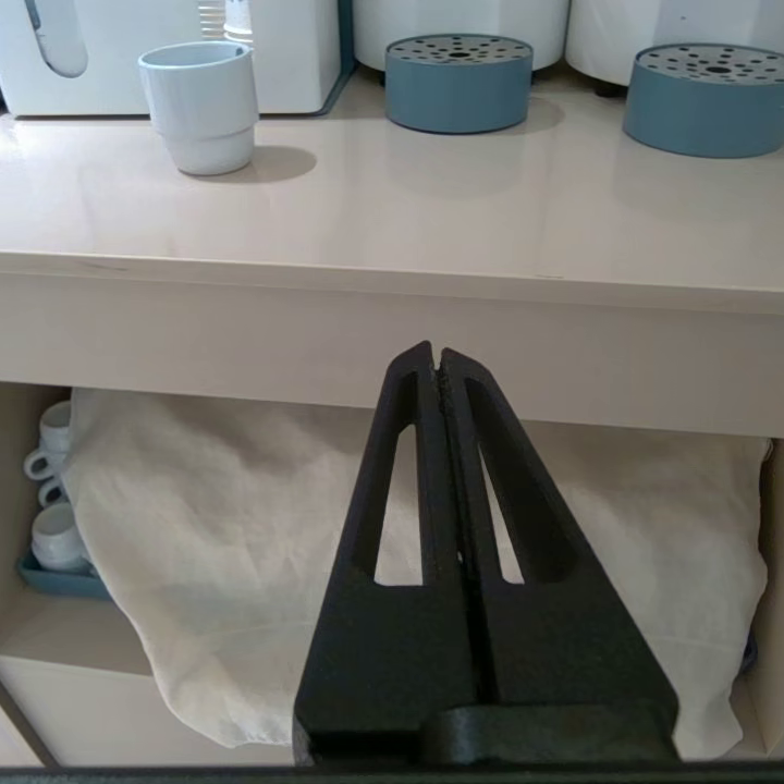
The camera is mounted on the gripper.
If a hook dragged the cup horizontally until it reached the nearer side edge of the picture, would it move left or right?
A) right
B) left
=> B
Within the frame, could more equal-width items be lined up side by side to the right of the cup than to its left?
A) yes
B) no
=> A
